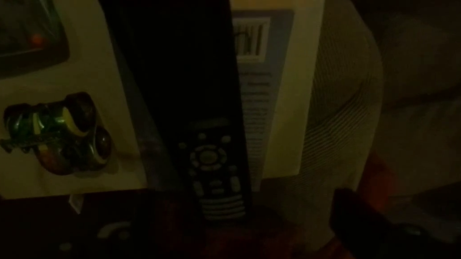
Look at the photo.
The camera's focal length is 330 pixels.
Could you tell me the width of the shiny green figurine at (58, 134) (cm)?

about 8 centimetres

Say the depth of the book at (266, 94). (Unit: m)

about 0.22 metres

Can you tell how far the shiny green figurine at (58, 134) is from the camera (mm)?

about 237 millimetres

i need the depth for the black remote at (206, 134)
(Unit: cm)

about 21 centimetres

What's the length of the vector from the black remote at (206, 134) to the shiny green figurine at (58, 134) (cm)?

about 11 centimetres

